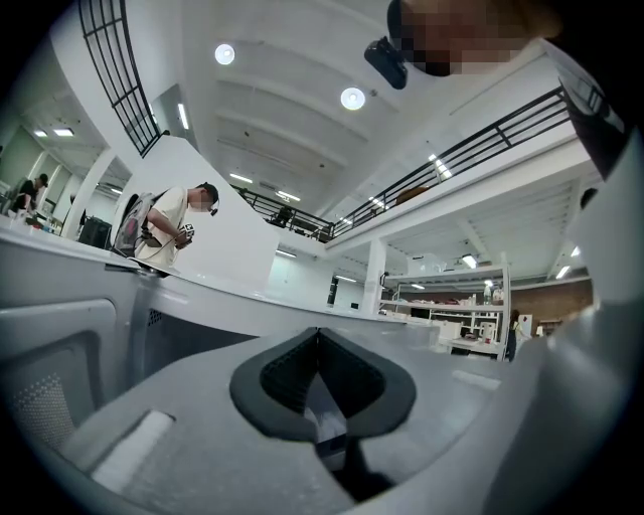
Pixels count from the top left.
Input: Farther one, the point at <433, 246> or the point at <283, 130>?
Output: the point at <283, 130>
Input: What distance separates the point at <372, 306> from the camera?
Output: 2.57 metres
Input: How much distance separates the camera from the point at <231, 136>?
Output: 4.01 metres
Input: The point at <393, 313> is how far from the camera?
Output: 2.21 metres
Input: Roughly how far is the point at <375, 190> from the point at <393, 313> in the actual scene?
Output: 4.05 metres
